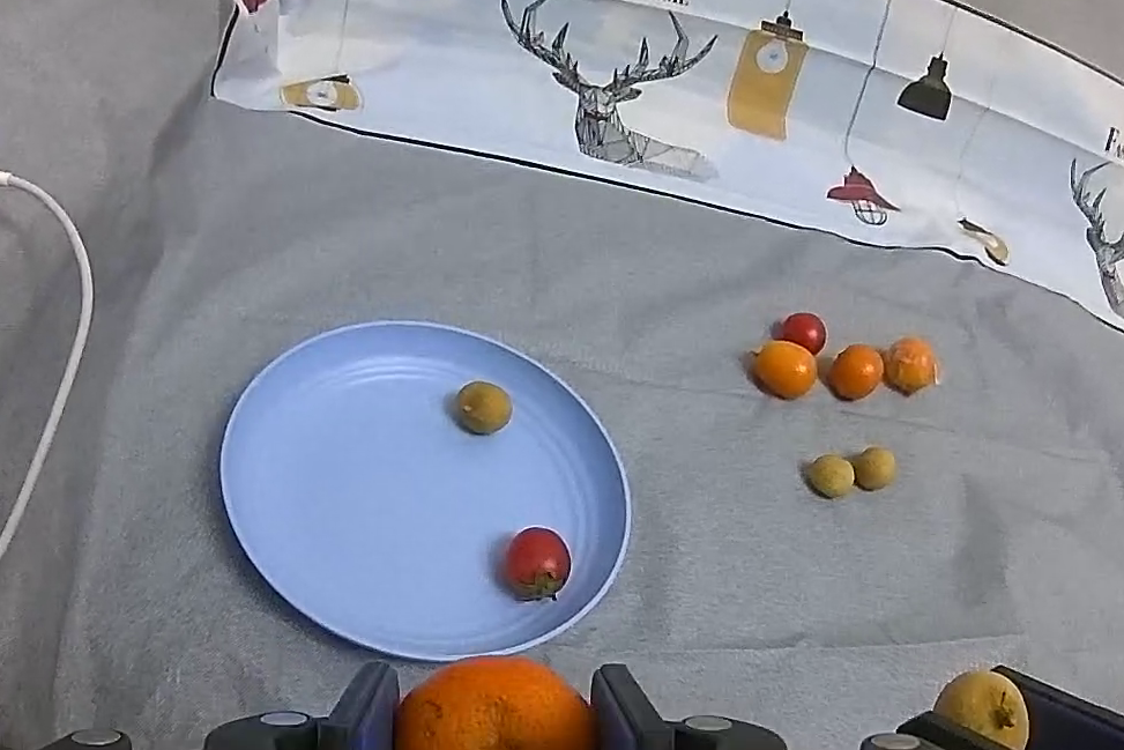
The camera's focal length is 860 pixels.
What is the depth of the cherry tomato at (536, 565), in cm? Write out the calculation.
Physical span ~ 3.2 cm
Edges: (536, 527), (536, 600)
Span in pixels = 600 - 527 = 73 px
Distance from the camera = focal length * physical span / span in pixels = 860 * 3.2 / 73 = 37.7 cm
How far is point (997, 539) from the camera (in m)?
0.481
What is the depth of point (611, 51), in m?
0.669
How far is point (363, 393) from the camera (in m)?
0.431
